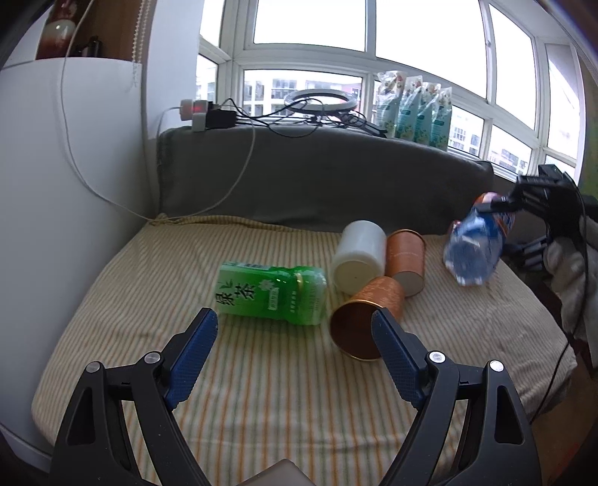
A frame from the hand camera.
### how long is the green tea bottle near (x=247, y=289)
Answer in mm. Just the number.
115

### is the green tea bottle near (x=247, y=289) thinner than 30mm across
No

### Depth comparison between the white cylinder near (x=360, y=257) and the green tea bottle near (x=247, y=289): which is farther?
white cylinder

